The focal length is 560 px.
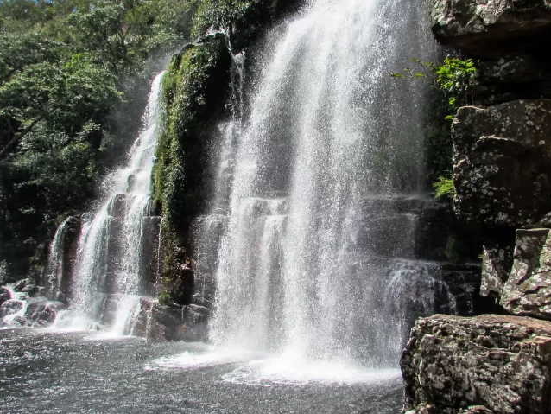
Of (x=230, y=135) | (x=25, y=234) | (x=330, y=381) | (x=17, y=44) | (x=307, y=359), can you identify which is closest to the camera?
(x=330, y=381)

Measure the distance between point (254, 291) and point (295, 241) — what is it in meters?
1.74

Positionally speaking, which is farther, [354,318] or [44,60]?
[44,60]

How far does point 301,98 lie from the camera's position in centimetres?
1501

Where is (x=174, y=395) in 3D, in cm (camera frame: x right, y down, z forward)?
(-161, 296, 901)

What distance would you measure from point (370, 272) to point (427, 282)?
119 centimetres

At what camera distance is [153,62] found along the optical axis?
27571 mm

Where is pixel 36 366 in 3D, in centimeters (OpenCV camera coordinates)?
(-484, 320, 1149)

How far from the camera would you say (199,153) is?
1674 cm

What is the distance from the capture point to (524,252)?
4739 mm

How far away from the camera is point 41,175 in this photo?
74.9 ft

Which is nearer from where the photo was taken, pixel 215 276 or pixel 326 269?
pixel 326 269

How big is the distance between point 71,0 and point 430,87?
36.9 metres

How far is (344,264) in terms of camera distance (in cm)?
1132

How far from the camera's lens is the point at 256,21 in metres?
17.9

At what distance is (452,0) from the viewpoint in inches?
205

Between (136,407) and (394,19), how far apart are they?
32.3 feet

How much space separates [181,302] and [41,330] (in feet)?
16.6

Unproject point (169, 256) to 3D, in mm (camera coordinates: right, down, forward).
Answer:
(-2917, 1341, 15471)

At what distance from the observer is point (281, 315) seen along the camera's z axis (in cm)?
1240

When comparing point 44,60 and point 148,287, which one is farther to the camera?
point 44,60

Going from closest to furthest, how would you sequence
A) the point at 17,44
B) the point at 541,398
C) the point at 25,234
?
the point at 541,398, the point at 25,234, the point at 17,44

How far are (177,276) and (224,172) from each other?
3.33 meters
